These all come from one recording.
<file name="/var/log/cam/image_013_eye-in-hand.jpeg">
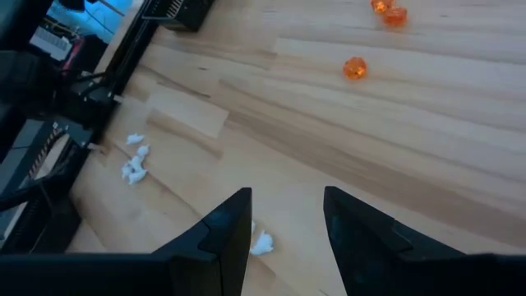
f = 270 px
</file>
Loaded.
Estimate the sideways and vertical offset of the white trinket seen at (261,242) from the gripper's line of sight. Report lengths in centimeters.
1.5 left and 12.5 down
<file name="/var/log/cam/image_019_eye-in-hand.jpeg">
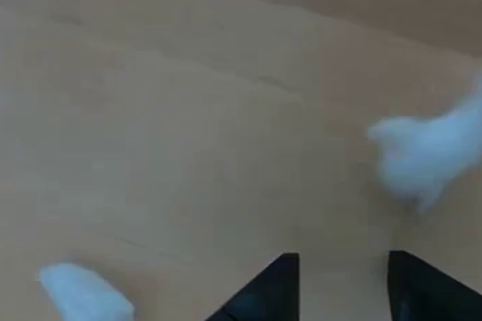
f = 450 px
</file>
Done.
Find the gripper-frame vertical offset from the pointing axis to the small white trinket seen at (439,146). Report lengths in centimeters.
3.0 up
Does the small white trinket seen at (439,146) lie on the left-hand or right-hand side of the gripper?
right
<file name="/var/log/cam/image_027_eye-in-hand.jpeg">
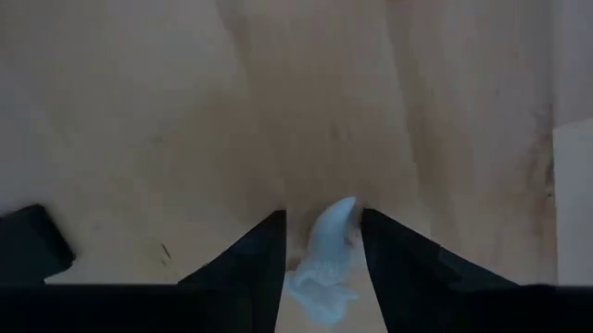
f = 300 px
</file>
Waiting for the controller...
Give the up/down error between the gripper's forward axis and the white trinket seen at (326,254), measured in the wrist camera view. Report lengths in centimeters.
0.9 down
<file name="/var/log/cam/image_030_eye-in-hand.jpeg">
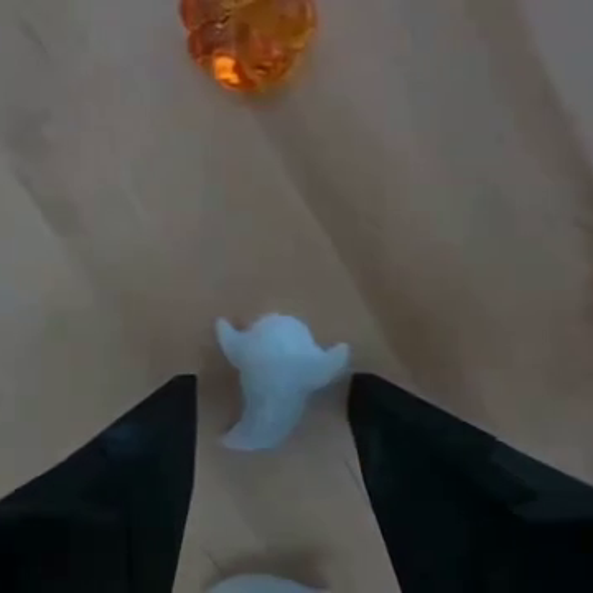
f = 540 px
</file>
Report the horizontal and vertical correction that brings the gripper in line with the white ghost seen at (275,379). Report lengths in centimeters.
0.2 left and 0.6 up
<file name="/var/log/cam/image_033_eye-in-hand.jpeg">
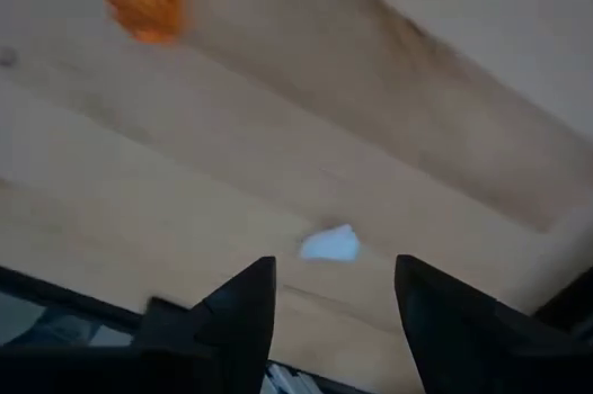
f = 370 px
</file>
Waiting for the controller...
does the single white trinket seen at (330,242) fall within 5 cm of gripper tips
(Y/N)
N
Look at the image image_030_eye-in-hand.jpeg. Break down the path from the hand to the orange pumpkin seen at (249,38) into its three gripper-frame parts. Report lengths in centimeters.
0.7 left, 6.5 up and 0.1 back
